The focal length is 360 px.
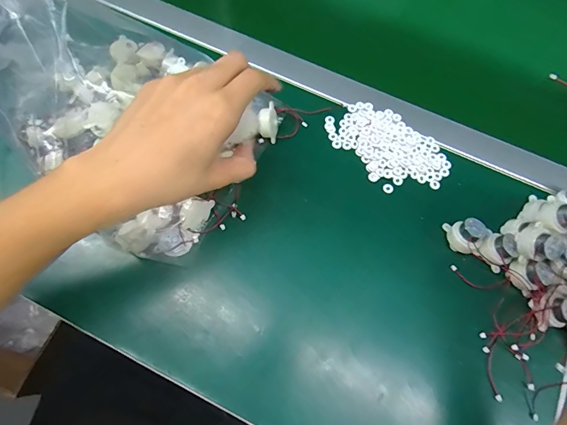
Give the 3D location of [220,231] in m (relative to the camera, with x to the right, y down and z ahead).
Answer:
(-0.065, 0.020, 0.371)

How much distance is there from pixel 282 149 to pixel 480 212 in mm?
226

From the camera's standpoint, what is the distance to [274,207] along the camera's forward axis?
0.387 m

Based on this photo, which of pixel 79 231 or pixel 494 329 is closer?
pixel 79 231

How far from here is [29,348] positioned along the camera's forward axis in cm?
83.2

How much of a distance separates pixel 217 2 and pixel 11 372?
42.50 inches

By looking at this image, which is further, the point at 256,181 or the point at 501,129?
the point at 501,129

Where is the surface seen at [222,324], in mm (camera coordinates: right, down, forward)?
(-59, 109, 349)

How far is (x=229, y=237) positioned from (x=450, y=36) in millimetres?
726

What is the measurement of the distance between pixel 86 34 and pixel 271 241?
1.108 feet

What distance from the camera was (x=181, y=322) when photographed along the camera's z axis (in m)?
0.345

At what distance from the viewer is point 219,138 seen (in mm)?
245

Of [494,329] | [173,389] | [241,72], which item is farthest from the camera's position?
[173,389]

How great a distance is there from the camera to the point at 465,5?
2.456 ft

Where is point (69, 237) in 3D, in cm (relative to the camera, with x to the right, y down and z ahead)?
(-14.2, 1.7, 23.8)

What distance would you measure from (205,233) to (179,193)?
11.8 cm

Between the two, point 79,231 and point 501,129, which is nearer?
point 79,231

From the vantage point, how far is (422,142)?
41.2 cm

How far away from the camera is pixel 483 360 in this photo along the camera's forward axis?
33.6 cm

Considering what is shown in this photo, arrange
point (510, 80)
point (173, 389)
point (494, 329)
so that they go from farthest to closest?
point (510, 80), point (173, 389), point (494, 329)

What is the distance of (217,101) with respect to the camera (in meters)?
0.234

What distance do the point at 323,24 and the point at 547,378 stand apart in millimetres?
779

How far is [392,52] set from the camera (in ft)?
2.734
